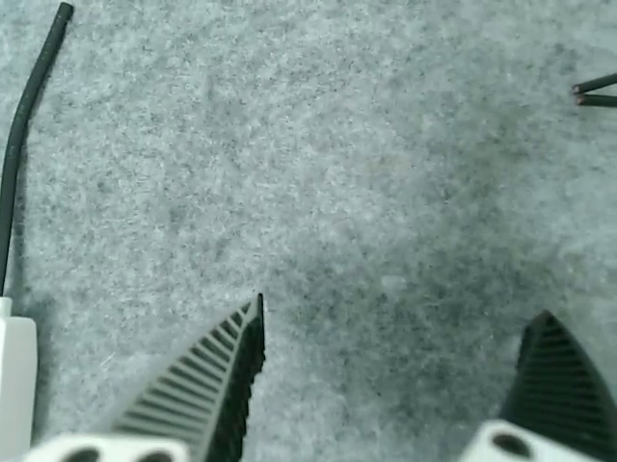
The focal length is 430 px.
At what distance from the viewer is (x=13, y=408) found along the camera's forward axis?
147mm

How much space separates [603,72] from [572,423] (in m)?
0.144

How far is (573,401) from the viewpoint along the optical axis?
8.2cm

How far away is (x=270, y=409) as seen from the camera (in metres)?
0.152

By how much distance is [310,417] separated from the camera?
15.0cm

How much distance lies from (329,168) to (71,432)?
0.135m

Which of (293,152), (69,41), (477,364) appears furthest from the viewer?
(69,41)

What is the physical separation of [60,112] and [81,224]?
2.00 inches

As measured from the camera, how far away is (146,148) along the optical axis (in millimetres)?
176

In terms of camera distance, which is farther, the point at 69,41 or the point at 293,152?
the point at 69,41

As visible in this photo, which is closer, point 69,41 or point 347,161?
point 347,161

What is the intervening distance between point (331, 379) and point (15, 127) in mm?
162

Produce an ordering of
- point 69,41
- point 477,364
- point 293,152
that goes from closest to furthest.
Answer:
point 477,364 → point 293,152 → point 69,41

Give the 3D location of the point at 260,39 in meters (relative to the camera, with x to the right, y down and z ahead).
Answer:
(-0.019, -0.079, 0.180)

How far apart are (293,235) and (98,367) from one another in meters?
0.087

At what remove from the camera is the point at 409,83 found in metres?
0.170

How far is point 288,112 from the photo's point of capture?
17.2 centimetres

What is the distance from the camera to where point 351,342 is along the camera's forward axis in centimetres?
15.4

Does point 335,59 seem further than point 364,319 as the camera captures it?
Yes

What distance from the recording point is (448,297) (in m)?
0.153

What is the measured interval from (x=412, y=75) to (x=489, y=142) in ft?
0.130

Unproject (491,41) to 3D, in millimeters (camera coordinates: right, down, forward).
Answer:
(72, -74, 170)

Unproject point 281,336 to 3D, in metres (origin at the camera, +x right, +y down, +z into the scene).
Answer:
(-0.009, 0.038, 0.156)
